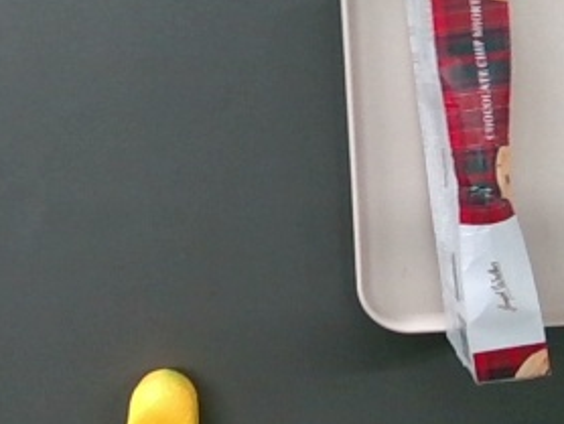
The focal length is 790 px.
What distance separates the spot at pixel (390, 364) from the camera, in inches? 21.4 in, roughly.
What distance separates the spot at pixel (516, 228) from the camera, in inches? 17.2 in, roughly.
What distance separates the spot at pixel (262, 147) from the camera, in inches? 20.2 in, roughly.
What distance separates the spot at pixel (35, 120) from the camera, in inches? 19.7 in, roughly.
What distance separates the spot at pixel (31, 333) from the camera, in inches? 21.0 in, roughly.
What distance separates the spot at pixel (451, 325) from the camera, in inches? 19.6 in, roughly.
